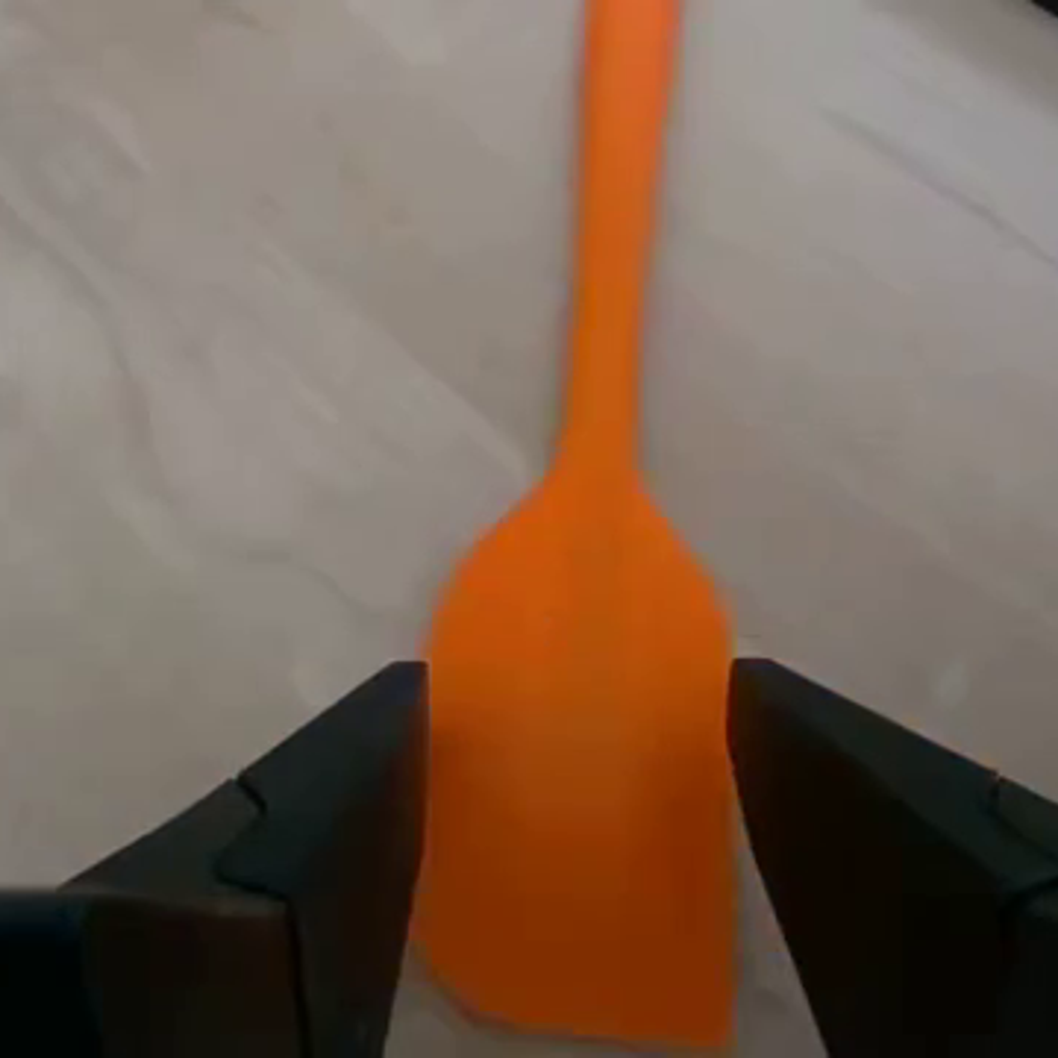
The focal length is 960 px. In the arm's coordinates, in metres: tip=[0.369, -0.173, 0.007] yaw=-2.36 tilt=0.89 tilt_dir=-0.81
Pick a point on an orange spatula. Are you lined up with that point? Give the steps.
Orange spatula: at (574, 906)
Where the gripper would land if lowered vertically: (570, 718)
Gap right in the picture ≈ 0.000 m
Gap up in the picture ≈ -0.021 m
Picture right, in the arm's axes = (cos(yaw), sin(yaw)) = (cos(-2.36), sin(-2.36)) = (-0.710, -0.704)
Picture up, in the arm's axes = (-sin(yaw), cos(yaw)) = (0.704, -0.710)
Move = gap right × picture right + gap up × picture up = 0.000 × (-0.710, -0.704) + (-0.021) × (0.704, -0.710) = (-0.015, 0.015) m
New position = tip + move = (0.369, -0.173) + (-0.015, 0.015) = (0.354, -0.158) m
Length of the move = √((-0.015)² + 0.015²) = 0.021 m
Lined up (within 0.02 m)? 0.021 ≥ 0.02, so no
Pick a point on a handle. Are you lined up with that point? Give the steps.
Handle: at (612, 113)
Where the gripper would land if lowered vertically: (570, 718)
Gap right in the picture ≈ 0.012 m
Gap up in the picture ≈ 0.108 m
Picture right, in the arm's axes = (cos(yaw), sin(yaw)) = (cos(-2.36), sin(-2.36)) = (-0.710, -0.704)
Picture up, in the arm's axes = (-sin(yaw), cos(yaw)) = (0.704, -0.710)
Move = gap right × picture right + gap up × picture up = 0.012 × (-0.710, -0.704) + 0.108 × (0.704, -0.710) = (0.068, -0.085) m
New position = tip + move = (0.369, -0.173) + (0.068, -0.085) = (0.437, -0.258) m
Length of the move = √(0.068² + (-0.085)²) = 0.109 m
Lined up (within 0.02 m)? 0.109 ≥ 0.02, so no
